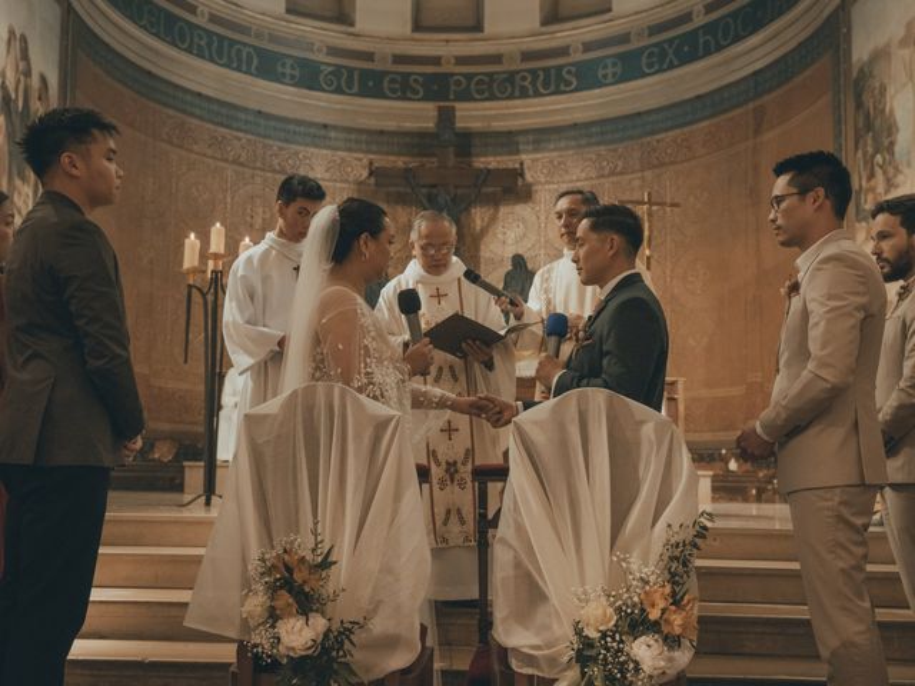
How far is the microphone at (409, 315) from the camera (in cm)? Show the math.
Edge pixels: (406, 288), (415, 343)
Physical size across the view ≈ 20.9 cm
Size in pixels = sqrt((415 - 406)^2 + (343 - 288)^2) = 56 px
Focal length ≈ 1110 px
Depth = focal length * physical size / size in pixels = 1110 * 20.9 / 56 = 414.3 cm
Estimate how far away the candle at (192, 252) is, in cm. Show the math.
Edge pixels: (192, 231), (189, 271)
Physical size across the view ≈ 22.9 cm
Size in pixels = sqrt((192 - 189)^2 + (271 - 231)^2) = 40 px
Depth = focal length * physical size / size in pixels = 1110 * 22.9 / 40 = 635.5 cm
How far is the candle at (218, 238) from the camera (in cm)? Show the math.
Edge pixels: (218, 221), (217, 254)
Physical size across the view ≈ 18.7 cm
Size in pixels = sqrt((218 - 217)^2 + (254 - 221)^2) = 33 px
Depth = focal length * physical size / size in pixels = 1110 * 18.7 / 33 = 629.0 cm
